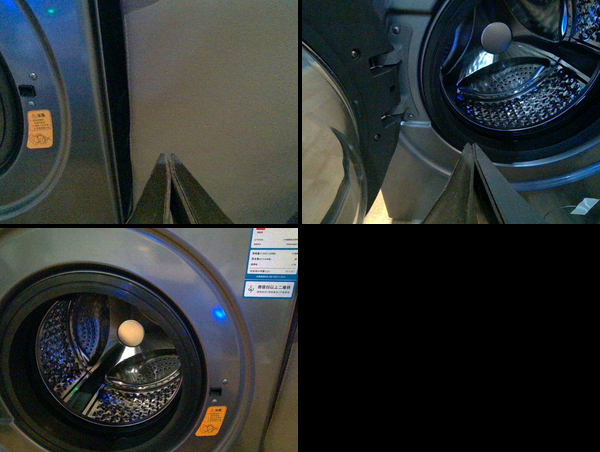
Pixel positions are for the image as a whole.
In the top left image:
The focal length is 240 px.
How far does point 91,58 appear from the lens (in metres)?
0.250

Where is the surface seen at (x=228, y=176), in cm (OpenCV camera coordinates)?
(11.1, 9.1, 34.3)

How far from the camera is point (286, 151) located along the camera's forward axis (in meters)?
0.318

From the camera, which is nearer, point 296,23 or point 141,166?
point 296,23

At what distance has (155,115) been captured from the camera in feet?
0.991

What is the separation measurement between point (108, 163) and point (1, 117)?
0.148m

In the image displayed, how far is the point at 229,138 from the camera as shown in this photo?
311mm

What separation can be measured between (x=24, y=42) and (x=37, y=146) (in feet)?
0.460

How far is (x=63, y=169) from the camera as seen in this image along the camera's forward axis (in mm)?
331

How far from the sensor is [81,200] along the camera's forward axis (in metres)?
0.360

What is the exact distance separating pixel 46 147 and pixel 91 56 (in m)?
0.145

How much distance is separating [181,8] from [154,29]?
0.034 m

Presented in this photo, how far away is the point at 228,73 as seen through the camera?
26.8 cm

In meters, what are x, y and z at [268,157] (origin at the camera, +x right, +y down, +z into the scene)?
(0.157, 0.060, 0.323)

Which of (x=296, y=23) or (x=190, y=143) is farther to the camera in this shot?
(x=190, y=143)

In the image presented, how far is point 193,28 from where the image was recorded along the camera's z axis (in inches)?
9.66
